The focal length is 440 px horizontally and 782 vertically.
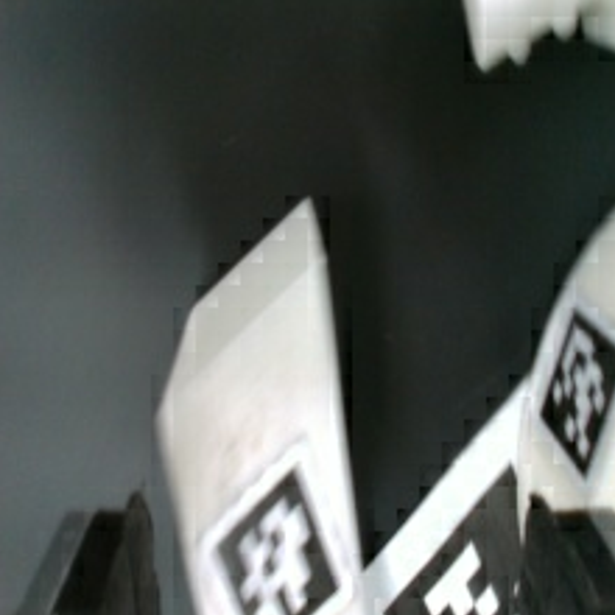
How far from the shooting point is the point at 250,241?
11.9 cm

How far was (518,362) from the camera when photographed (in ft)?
0.435

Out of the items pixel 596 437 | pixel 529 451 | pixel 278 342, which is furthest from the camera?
pixel 529 451

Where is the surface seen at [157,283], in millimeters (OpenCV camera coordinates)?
(-40, -4, 119)

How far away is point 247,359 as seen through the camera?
0.287ft

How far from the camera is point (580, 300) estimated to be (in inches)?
4.79

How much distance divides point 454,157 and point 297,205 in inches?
1.70

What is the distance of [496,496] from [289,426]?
0.273 ft

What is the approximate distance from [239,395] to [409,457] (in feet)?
0.219

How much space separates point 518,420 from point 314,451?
3.05 inches

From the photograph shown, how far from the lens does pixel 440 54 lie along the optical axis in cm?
11.5

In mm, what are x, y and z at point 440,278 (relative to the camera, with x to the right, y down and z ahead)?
(38, -5, 126)

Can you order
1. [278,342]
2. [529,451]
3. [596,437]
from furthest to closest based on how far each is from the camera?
[529,451] → [596,437] → [278,342]

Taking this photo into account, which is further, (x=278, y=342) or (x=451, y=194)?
(x=451, y=194)

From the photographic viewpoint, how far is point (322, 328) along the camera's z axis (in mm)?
88

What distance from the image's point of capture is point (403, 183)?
12.0cm

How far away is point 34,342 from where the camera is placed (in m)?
0.119

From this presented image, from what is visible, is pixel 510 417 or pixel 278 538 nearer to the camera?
pixel 278 538

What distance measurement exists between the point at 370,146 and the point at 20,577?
0.405ft

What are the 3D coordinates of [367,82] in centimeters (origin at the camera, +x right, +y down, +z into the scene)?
(1.6, -3.3, 11.4)

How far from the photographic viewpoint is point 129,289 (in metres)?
0.119

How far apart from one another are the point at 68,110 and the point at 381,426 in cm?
9.7

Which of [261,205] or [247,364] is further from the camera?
[261,205]
